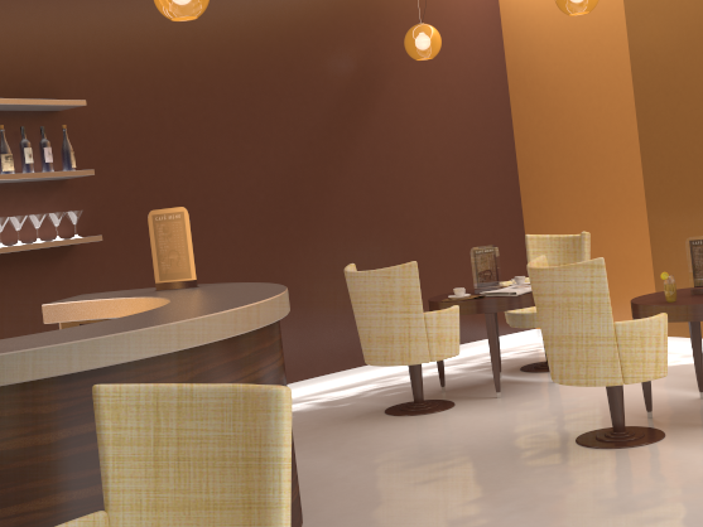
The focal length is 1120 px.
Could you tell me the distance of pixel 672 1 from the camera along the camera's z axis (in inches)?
326

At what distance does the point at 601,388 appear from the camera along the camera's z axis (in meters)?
7.51

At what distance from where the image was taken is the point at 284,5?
28.6 ft

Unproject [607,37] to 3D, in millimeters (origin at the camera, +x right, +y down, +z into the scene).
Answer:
(2059, -1821, 8890)

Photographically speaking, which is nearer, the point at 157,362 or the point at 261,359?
the point at 157,362

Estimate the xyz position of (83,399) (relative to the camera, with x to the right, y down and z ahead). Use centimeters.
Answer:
(-87, 44, 369)

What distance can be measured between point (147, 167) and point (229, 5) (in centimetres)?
148

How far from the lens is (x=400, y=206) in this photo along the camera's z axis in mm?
9369

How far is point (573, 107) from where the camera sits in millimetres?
9334

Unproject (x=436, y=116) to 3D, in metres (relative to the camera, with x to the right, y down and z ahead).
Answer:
(0.73, -1.27, 9.59)

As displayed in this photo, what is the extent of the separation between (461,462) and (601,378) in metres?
0.87

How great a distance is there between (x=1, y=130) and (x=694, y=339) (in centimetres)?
436

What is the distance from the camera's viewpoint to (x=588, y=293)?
18.6ft

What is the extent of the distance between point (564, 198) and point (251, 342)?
5.74m

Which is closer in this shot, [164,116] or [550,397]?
[550,397]

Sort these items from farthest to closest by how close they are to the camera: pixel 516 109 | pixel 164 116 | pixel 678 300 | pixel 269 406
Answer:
pixel 516 109
pixel 164 116
pixel 678 300
pixel 269 406

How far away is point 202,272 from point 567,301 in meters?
3.24

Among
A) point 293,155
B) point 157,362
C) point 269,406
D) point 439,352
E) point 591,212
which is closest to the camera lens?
point 269,406

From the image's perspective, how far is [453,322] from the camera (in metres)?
7.34

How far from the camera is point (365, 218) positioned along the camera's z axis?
9.16m

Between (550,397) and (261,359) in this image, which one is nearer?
(261,359)

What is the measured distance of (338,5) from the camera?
905 centimetres

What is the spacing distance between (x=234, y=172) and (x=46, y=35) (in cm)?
178
